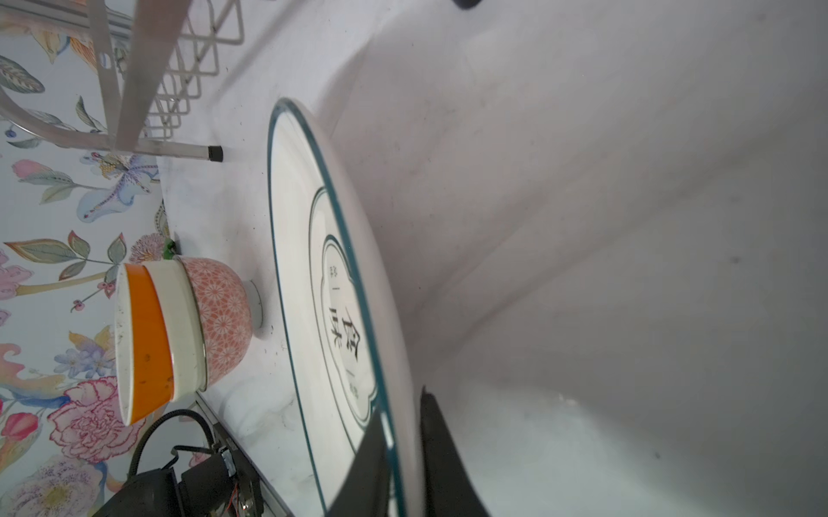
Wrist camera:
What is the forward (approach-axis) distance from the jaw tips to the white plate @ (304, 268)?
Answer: 104 millimetres
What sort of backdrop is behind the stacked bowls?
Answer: It is a white surface decorated with colorful flowers and leaves.
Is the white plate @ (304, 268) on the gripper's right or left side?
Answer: left
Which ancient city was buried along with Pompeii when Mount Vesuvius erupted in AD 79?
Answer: Herculaneum
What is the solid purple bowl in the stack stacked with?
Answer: No bowl there is solid purple; one is orange.
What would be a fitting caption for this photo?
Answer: A gripper holds a dish with dark rim and lettering near a stack of bowls and a white wire rack.
